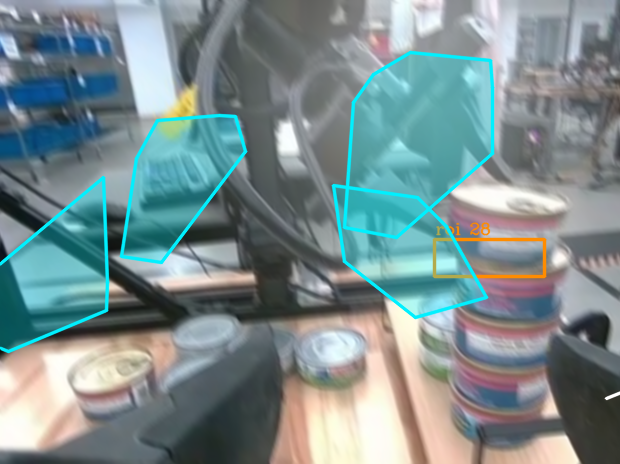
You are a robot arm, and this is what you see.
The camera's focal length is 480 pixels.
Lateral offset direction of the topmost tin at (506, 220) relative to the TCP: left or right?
right
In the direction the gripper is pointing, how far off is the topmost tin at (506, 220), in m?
0.211
